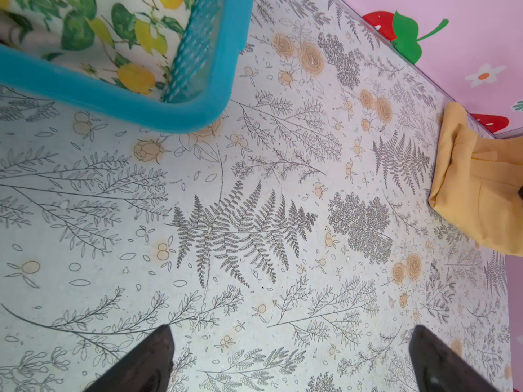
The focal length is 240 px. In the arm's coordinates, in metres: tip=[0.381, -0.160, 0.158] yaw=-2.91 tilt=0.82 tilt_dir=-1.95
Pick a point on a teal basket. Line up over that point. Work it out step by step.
Teal basket: at (32, 74)
Where the gripper would land: (204, 286)
Offset right in the picture ≈ -0.094 m
Offset up in the picture ≈ 0.095 m
Picture right, in the arm's axes = (cos(yaw), sin(yaw)) = (cos(-2.91), sin(-2.91)) = (-0.973, -0.230)
Picture up, in the arm's axes = (-sin(yaw), cos(yaw)) = (0.230, -0.973)
Move = offset right · picture right + offset up · picture up = -0.094 · (-0.973, -0.230) + 0.095 · (0.230, -0.973) = (0.113, -0.071) m
Target = tip + move = (0.381, -0.160) + (0.113, -0.071) = (0.494, -0.231) m
Distance to move = √(0.113² + (-0.071)²) = 0.133 m
Lined up already (within 0.02 m)? 0.133 ≥ 0.02, so no
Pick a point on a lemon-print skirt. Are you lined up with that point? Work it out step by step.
Lemon-print skirt: at (105, 24)
Where the gripper would land: (204, 286)
Offset right in the picture ≈ -0.083 m
Offset up in the picture ≈ 0.165 m
Picture right, in the arm's axes = (cos(yaw), sin(yaw)) = (cos(-2.91), sin(-2.91)) = (-0.973, -0.230)
Picture up, in the arm's axes = (-sin(yaw), cos(yaw)) = (0.230, -0.973)
Move = offset right · picture right + offset up · picture up = -0.083 · (-0.973, -0.230) + 0.165 · (0.230, -0.973) = (0.119, -0.141) m
Target = tip + move = (0.381, -0.160) + (0.119, -0.141) = (0.500, -0.301) m
Distance to move = √(0.119² + (-0.141)²) = 0.185 m
Lined up (within 0.02 m)? 0.185 ≥ 0.02, so no
